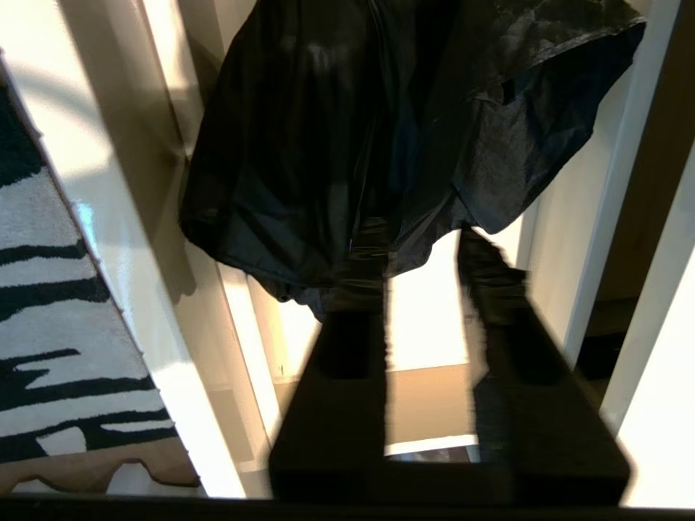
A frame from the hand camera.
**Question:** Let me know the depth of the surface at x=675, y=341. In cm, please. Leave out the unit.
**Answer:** 18.7

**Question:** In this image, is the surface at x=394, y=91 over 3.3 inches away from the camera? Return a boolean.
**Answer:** True

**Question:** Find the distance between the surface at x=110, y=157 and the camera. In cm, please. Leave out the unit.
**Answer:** 14.9

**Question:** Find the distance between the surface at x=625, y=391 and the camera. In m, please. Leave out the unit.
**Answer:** 0.213

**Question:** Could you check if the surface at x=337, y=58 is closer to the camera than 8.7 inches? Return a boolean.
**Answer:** True

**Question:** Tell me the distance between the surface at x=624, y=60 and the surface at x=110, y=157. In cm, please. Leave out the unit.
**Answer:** 18.3

